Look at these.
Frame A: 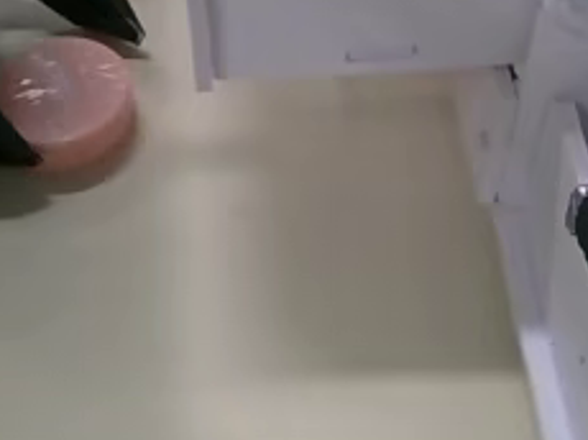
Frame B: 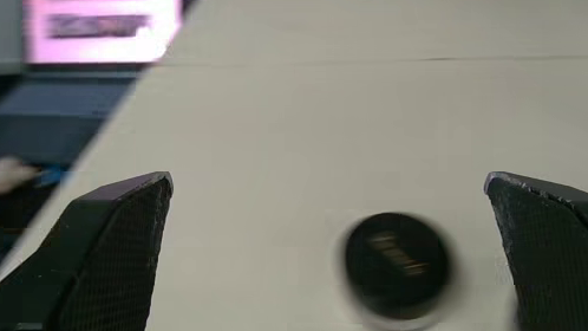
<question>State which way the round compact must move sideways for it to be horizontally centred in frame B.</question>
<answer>Left.</answer>
